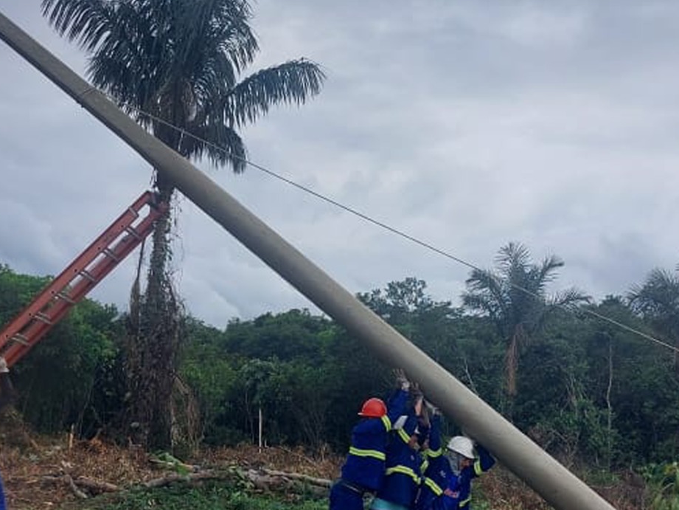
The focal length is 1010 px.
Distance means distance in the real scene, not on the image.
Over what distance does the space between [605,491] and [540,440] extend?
6086 mm

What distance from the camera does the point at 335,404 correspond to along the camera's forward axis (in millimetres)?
27006

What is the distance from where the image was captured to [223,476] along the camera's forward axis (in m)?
14.5

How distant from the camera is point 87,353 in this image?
71.2ft

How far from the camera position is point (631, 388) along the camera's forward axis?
93.9 feet

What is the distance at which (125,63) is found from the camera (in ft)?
61.8

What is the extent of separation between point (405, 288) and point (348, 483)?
21.0 meters

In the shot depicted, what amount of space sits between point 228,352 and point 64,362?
1265 cm

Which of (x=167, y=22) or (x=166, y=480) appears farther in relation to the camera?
(x=167, y=22)

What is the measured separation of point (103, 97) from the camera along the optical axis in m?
11.7

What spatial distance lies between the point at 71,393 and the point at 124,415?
289cm

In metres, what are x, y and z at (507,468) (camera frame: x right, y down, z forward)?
(1.69, 2.15, 10.24)

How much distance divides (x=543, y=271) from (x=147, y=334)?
1212 centimetres

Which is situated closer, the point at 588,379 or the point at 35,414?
the point at 35,414

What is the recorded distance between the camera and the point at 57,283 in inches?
470

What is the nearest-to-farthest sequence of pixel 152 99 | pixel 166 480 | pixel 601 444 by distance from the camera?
pixel 166 480 < pixel 152 99 < pixel 601 444

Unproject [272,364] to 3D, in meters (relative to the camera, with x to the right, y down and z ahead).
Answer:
(-1.84, 2.99, 27.62)

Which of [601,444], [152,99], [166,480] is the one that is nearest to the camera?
[166,480]

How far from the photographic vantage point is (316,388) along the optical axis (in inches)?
1057

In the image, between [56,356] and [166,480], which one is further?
[56,356]

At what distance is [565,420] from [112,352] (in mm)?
11658

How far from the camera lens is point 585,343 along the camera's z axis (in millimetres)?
29663

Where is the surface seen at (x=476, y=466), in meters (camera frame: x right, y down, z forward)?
(1.36, 2.10, 10.09)
